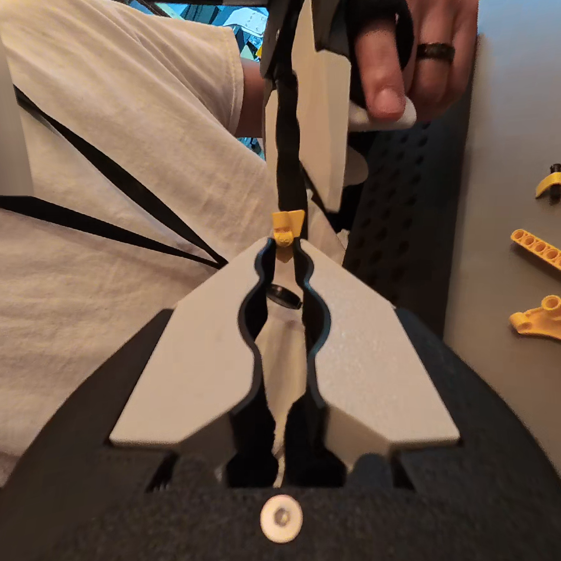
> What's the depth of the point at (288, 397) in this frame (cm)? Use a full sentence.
Judging by eye, the point at (288, 397) is 31.0 centimetres from the camera.
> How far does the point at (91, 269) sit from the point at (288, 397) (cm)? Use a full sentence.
The Euclidean distance from the point at (288, 397) to the point at (91, 269) measures 19.3 centimetres.
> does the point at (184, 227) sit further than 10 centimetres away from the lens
yes
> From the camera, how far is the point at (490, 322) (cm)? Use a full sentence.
The depth of the point at (490, 322) is 19.0 centimetres.
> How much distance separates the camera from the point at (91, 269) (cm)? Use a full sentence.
The point at (91, 269) sits 27.0 centimetres from the camera.
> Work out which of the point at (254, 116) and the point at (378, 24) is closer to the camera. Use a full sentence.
Depth-wise, of the point at (254, 116) and the point at (378, 24), the nearer is the point at (378, 24).
